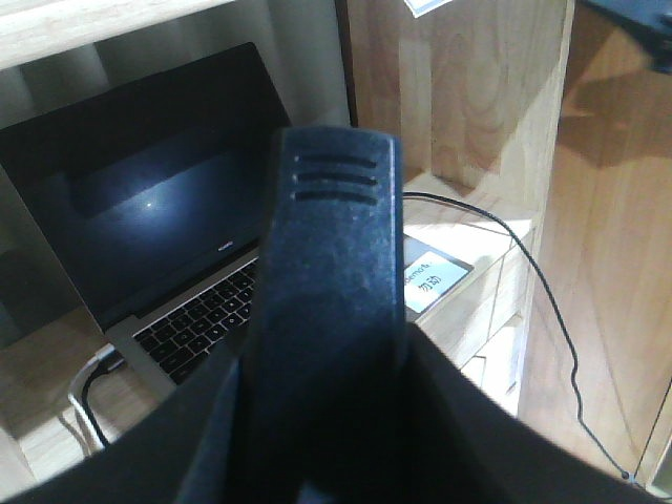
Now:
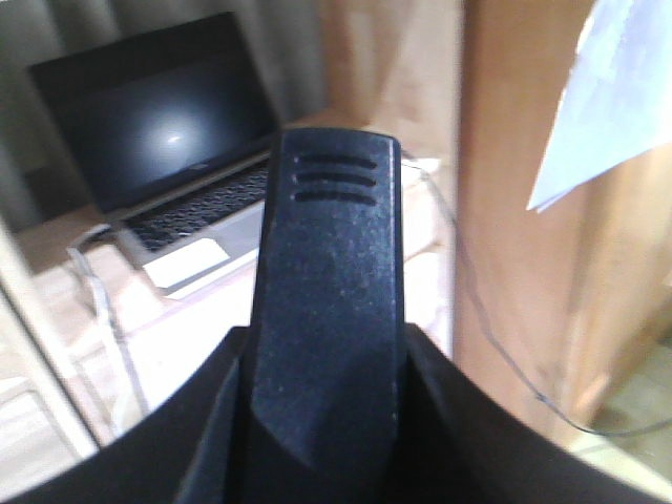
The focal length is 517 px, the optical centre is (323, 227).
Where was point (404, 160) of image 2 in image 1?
[488, 223]
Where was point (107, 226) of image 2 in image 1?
[112, 348]
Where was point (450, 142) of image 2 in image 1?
[545, 198]
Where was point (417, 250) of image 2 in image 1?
[498, 329]
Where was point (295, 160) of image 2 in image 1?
moved
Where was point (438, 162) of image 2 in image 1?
[530, 223]
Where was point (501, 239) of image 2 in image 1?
[581, 301]
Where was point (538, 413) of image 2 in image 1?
hidden
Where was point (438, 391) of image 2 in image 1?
on the gripper
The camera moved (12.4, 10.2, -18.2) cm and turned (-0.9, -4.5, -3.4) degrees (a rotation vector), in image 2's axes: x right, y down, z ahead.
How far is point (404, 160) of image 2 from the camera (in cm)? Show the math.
Same point in image 1: (488, 223)
Lens distortion: small
With the camera's turn undone = (488, 223) rotated by (0.9, 4.5, 3.4) degrees = (534, 226)
Disparity in x = 534 - 404 = 130 px
Pixels from centre = 534 - 323 = 211 px
Depth = (focal length * move right - pixels from centre * move ahead) / disparity = (517 * 12.4 - 211 * (-18.2)) / 130 = (6410.8 - (-3840.2)) / 130 = 10251 / 130 = 78.9 cm
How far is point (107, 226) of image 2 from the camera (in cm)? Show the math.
Same point in image 1: (112, 348)
Lens distortion: small
With the camera's turn undone = (112, 348) rotated by (0.9, 4.5, 3.4) degrees = (152, 325)
Disparity in y = 325 - 226 = 99 px
Pixels from centre = 325 - 227 = 98 px
Depth = (focal length * move down - pixels from centre * move ahead) / disparity = (517 * 10.2 - 98 * (-18.2)) / 99 = (5273.4 - (-1783.6)) / 99 = 7057 / 99 = 71.3 cm
